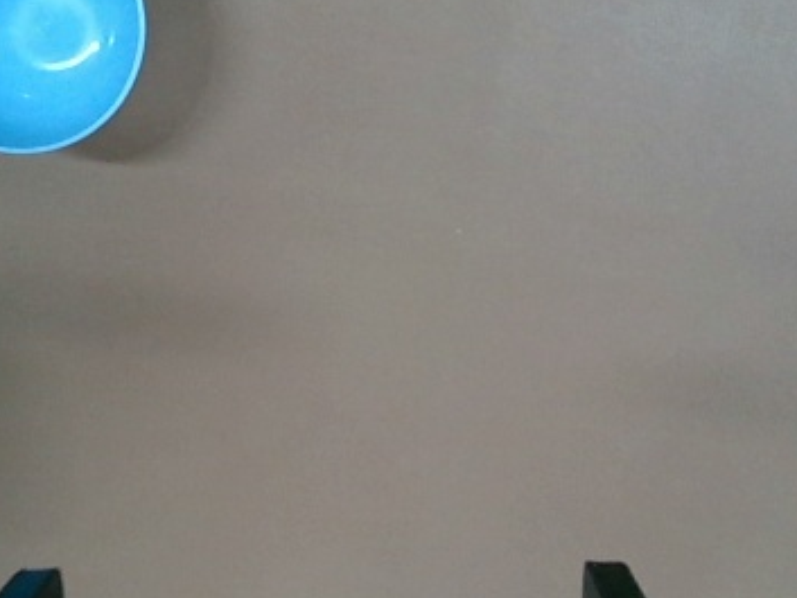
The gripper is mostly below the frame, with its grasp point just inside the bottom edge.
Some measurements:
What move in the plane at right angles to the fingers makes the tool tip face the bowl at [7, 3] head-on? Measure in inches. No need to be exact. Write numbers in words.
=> left eight inches, up seven inches
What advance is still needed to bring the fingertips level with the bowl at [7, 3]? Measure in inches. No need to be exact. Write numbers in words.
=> thirteen inches
